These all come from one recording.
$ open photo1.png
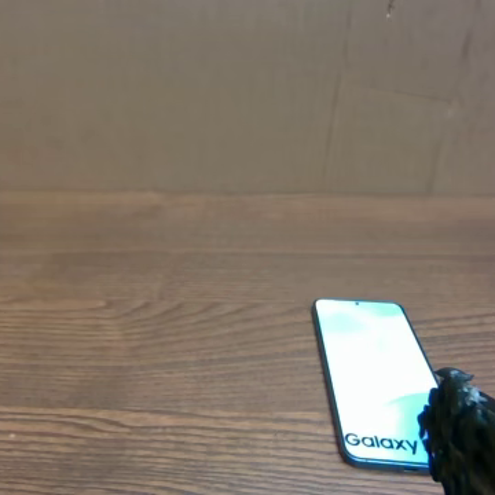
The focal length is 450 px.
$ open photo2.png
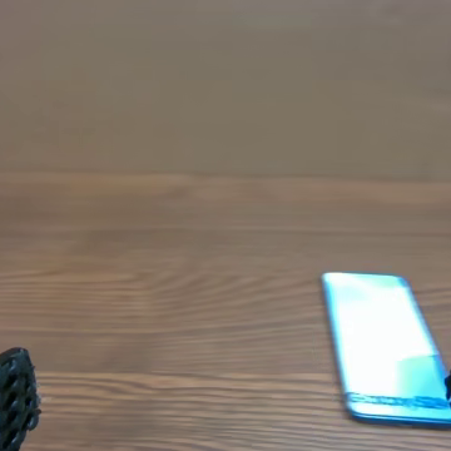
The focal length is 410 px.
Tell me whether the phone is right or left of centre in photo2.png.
right
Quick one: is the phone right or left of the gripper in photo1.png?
right
